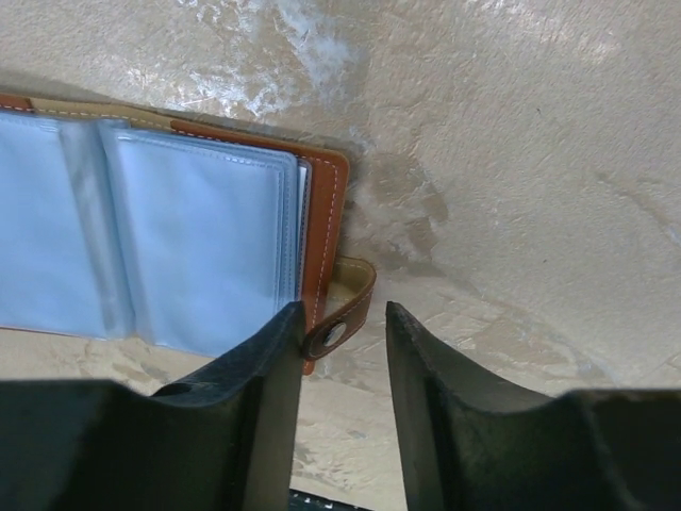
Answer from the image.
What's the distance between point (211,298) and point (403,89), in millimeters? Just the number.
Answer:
101
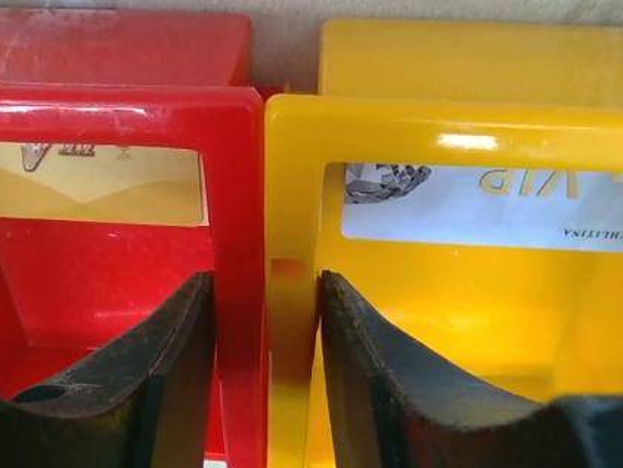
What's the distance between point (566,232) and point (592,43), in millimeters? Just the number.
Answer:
50
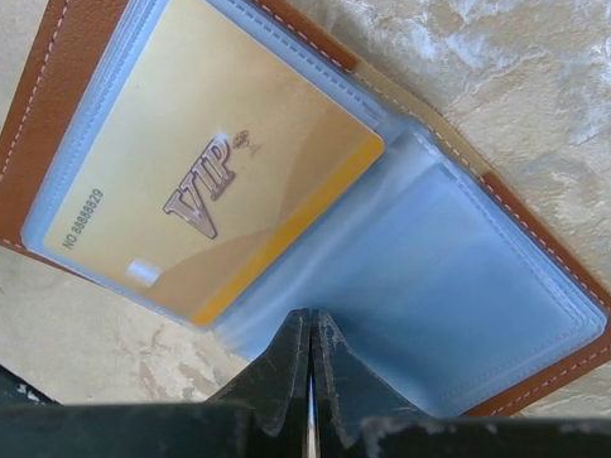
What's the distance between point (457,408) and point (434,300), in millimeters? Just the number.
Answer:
36
